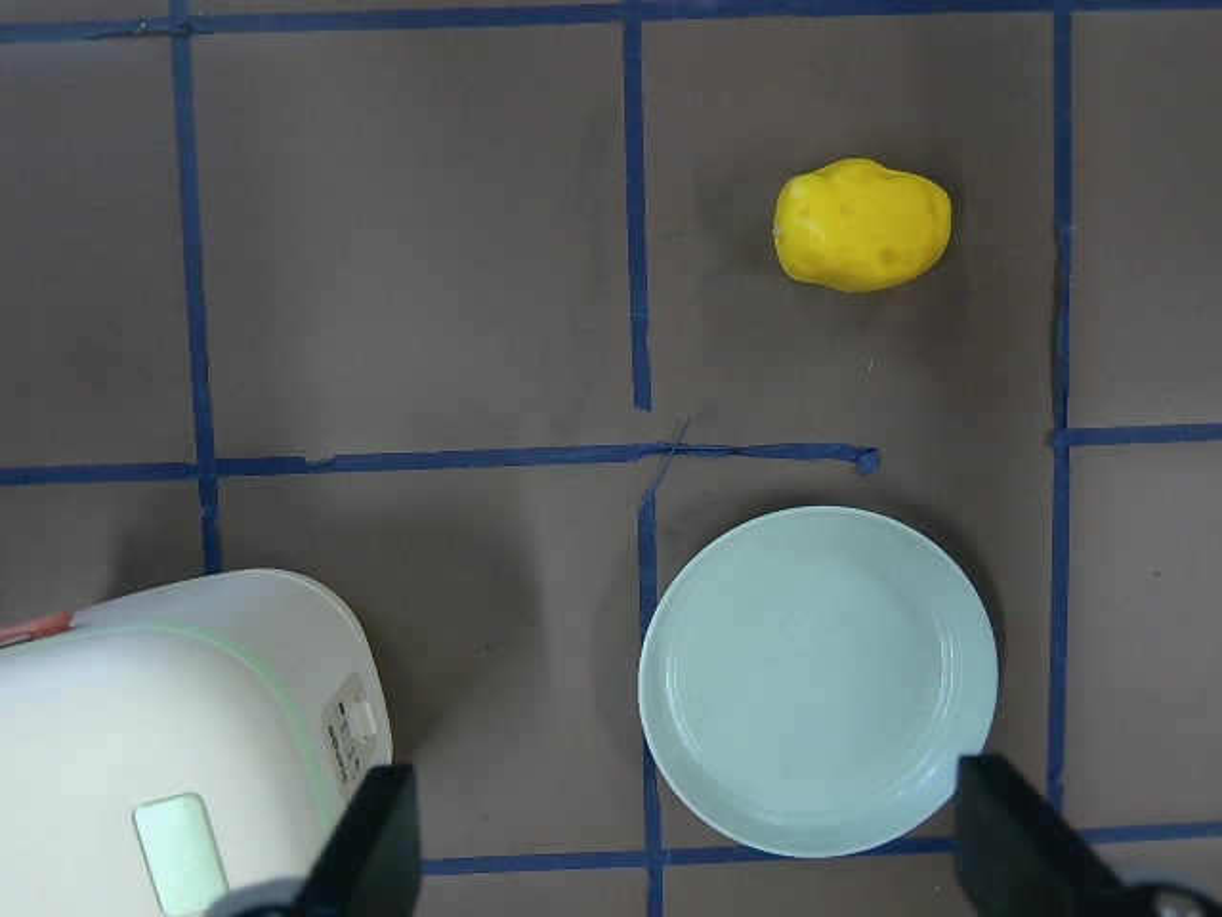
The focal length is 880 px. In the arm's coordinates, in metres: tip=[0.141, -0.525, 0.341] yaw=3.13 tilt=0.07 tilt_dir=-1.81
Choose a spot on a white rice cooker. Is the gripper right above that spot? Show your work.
White rice cooker: at (193, 726)
Going straight down, the gripper lands at: (630, 545)
Gap right in the picture ≈ -0.165 m
Gap up in the picture ≈ -0.040 m
Picture right, in the arm's axes = (cos(yaw), sin(yaw)) = (cos(3.13), sin(3.13)) = (-1.000, 0.012)
Picture up, in the arm's axes = (-sin(yaw), cos(yaw)) = (-0.012, -1.000)
Move = gap right × picture right + gap up × picture up = -0.165 × (-1.000, 0.012) + (-0.040) × (-0.012, -1.000) = (0.165, 0.038) m
New position = tip + move = (0.141, -0.525) + (0.165, 0.038) = (0.306, -0.487) m
Distance to move = √(0.165² + 0.038²) = 0.169 m
Lined up (within 0.02 m)? 0.169 ≥ 0.02, so no
